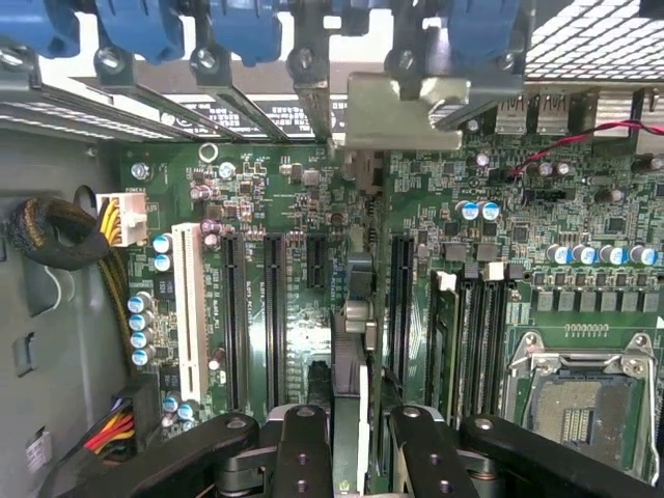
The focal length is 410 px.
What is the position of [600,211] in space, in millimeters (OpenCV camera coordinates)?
(130, -21, 195)

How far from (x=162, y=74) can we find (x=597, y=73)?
0.468 feet

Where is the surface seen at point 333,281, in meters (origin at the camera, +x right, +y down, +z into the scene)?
(0.001, 0.014, 0.202)

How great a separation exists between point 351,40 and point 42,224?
0.394 feet

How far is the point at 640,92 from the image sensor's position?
0.520 ft

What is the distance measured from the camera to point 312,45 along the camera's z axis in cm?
8.2

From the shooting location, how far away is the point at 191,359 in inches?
7.69

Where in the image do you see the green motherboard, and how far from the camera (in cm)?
[259, 186], 19.5 cm

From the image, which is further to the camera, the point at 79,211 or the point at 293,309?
the point at 293,309

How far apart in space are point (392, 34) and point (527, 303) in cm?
16.3

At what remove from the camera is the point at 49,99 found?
0.313ft

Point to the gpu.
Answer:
(352, 322)

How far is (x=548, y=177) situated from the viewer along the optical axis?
0.191 meters

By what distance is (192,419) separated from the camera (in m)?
0.212

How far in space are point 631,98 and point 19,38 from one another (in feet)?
0.644

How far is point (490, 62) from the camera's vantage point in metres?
0.082

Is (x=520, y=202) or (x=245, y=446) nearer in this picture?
(x=245, y=446)

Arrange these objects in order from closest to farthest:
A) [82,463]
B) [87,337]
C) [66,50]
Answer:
[66,50] → [82,463] → [87,337]

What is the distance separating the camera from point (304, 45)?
0.268 feet
